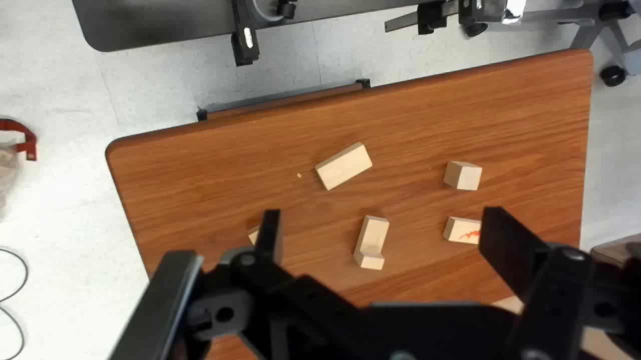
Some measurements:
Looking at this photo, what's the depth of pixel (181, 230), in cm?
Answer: Approximately 41.4 centimeters.
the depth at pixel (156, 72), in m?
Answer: Depth: 1.071 meters.
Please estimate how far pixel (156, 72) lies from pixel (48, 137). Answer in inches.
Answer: Approximately 13.7 inches.
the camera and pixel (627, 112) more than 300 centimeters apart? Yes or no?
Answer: no
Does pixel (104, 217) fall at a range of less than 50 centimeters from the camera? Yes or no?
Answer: no
